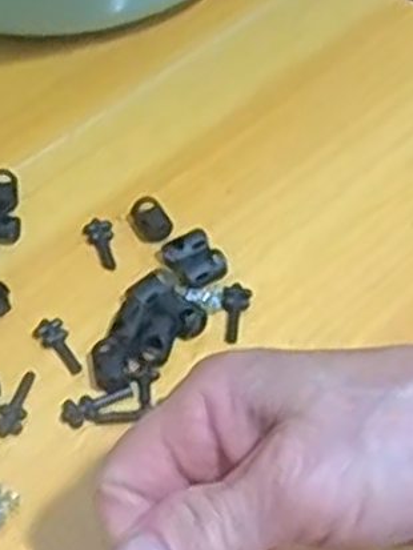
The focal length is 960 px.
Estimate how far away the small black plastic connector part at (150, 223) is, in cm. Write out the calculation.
Opposite edges: (136, 200), (163, 242)
Physical size ≈ 2.2 cm
Apparent size = √((163 - 136)² + (242 - 200)²) = 50 px
Depth = focal length × physical size / apparent size = 960 × 2.2 / 50 = 42.2 cm
